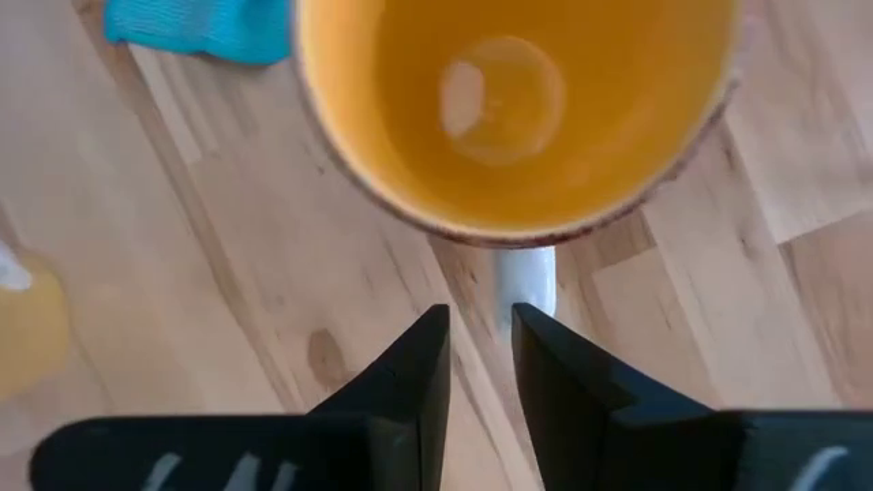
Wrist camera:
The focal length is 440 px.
Input: Am I, at my fingertips, closer than 0.46 m to the pale handle at column 17, row 280?
Output: Yes
Input: Tell me how far into the scene the teal cloth at column 235, row 29 sits, measured from the camera.
Output: In this image, the depth of the teal cloth at column 235, row 29 is roughly 0.180 m.
Input: For alignment with the teal cloth at column 235, row 29, is a left correction of the hand required?
Output: Yes
